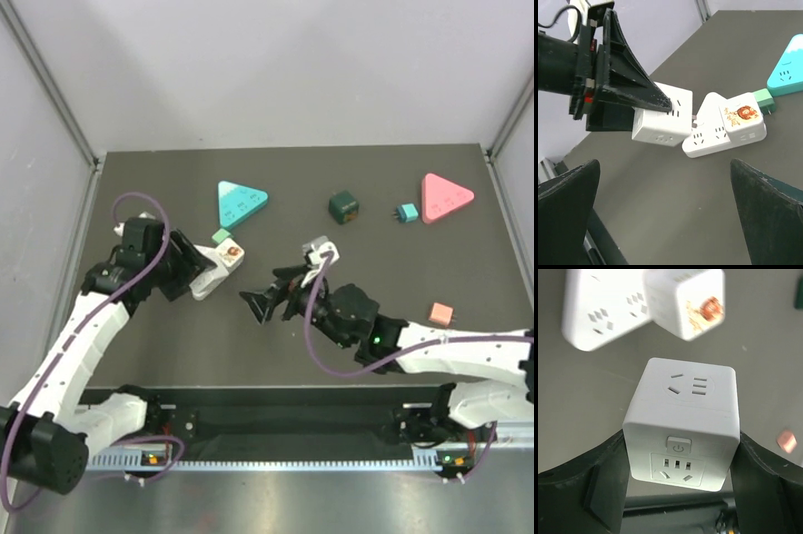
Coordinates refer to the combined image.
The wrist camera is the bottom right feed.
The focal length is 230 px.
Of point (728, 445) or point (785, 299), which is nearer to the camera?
point (728, 445)

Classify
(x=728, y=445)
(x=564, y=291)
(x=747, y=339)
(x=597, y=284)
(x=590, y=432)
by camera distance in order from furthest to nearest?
(x=747, y=339), (x=590, y=432), (x=564, y=291), (x=597, y=284), (x=728, y=445)

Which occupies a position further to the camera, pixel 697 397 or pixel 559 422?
pixel 559 422

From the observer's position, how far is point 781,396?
519 mm

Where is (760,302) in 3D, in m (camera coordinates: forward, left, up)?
(0.380, -0.154, 0.169)

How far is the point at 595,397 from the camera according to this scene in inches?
11.15

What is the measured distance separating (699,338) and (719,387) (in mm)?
224

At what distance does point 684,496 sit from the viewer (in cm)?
45.6

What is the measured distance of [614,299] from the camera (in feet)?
0.727

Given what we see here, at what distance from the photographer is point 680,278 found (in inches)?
7.72

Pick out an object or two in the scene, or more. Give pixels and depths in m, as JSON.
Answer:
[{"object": "white cube socket", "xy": [684, 421], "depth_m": 0.111}]

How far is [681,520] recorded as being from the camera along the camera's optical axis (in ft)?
1.529

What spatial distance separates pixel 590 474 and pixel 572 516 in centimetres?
1.5

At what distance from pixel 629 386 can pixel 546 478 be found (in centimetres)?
23.8

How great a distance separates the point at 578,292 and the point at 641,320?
0.070m

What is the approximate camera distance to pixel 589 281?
20.1 centimetres

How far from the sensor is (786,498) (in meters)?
0.062

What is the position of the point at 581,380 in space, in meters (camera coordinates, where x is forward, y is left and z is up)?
(0.268, 0.104, 0.024)
